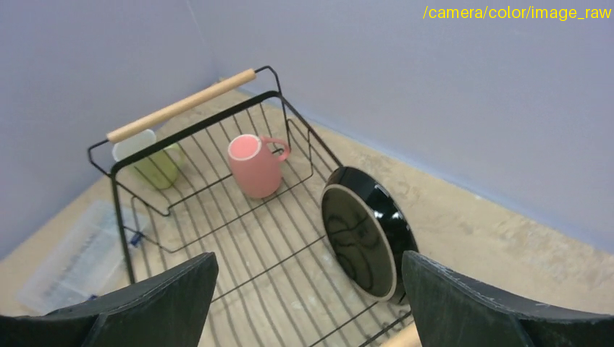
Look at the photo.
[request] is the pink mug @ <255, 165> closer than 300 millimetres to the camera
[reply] No
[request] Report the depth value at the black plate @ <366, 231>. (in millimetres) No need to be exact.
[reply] That's 382 millimetres.
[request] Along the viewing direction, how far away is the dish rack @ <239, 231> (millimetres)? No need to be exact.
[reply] The depth is 572 millimetres.
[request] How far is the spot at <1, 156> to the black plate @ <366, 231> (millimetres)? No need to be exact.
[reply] ~665 millimetres
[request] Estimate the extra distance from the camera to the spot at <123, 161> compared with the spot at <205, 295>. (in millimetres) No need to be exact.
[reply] That's about 375 millimetres.
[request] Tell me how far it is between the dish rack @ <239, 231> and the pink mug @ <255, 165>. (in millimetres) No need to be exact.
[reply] Just about 137 millimetres.
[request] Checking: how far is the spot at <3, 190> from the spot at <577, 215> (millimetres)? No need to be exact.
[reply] About 998 millimetres.
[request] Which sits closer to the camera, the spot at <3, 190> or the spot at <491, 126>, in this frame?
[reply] The spot at <491, 126> is nearer.
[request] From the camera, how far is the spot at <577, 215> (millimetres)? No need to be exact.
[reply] About 475 millimetres.
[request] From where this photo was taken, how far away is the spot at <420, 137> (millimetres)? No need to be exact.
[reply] Depth: 568 millimetres.
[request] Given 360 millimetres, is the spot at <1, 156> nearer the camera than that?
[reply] No
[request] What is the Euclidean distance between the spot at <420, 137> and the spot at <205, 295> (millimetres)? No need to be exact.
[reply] approx 516 millimetres
